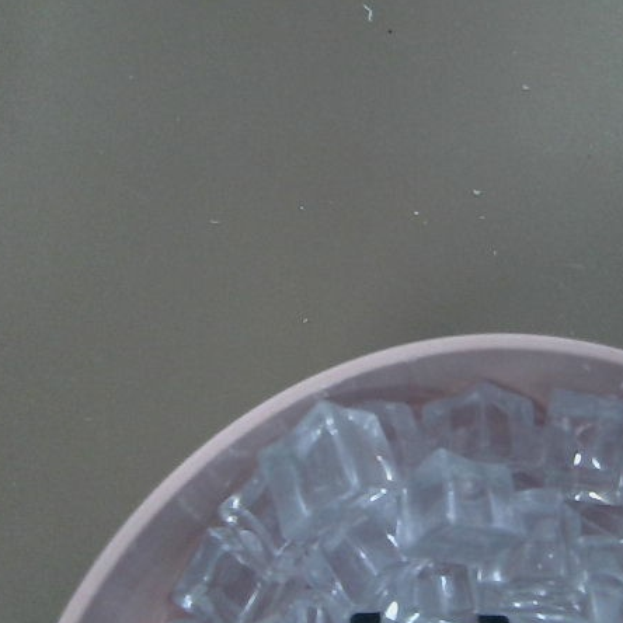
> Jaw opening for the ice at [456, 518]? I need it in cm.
2.9cm
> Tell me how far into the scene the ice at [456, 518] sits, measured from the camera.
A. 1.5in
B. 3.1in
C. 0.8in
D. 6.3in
D.
